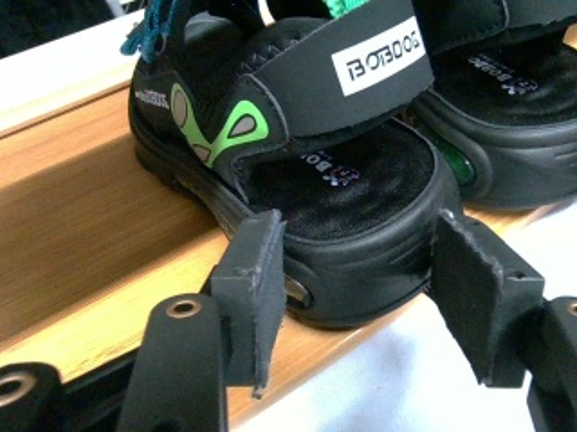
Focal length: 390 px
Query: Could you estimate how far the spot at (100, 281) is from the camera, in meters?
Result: 0.156 meters
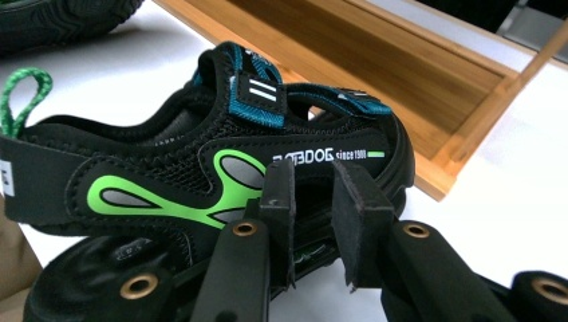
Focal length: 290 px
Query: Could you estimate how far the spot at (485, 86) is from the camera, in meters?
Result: 0.290 meters
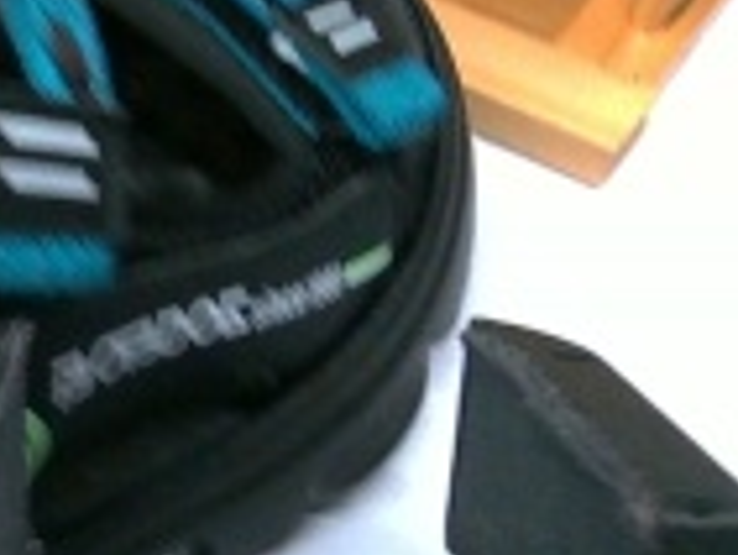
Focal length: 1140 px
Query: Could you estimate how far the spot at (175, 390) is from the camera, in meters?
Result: 0.128 meters
